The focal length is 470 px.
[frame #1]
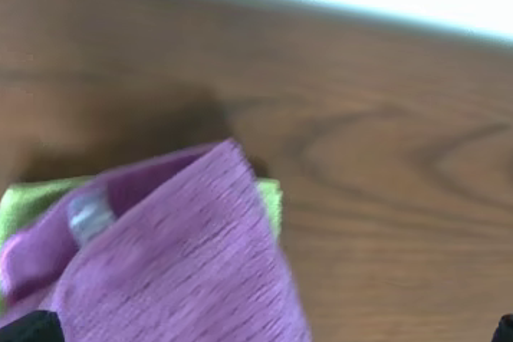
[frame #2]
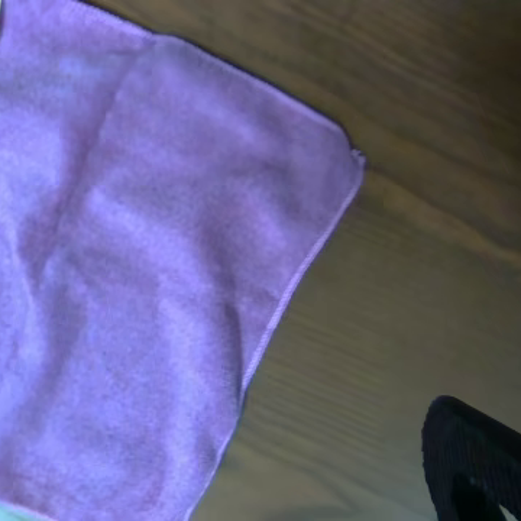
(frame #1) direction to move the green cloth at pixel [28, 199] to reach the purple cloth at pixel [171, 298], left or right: right
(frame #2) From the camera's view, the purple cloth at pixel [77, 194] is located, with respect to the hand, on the left.
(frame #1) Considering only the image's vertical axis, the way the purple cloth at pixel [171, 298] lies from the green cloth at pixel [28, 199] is down.
